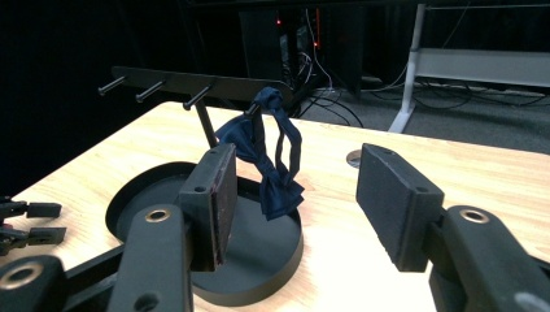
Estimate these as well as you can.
Does pixel (228, 72) sit beyond the 3 m mark from the camera? (Y/N)
N
At which pixel can you see the tray, and how far away, in m?
(130, 195), 0.4 m
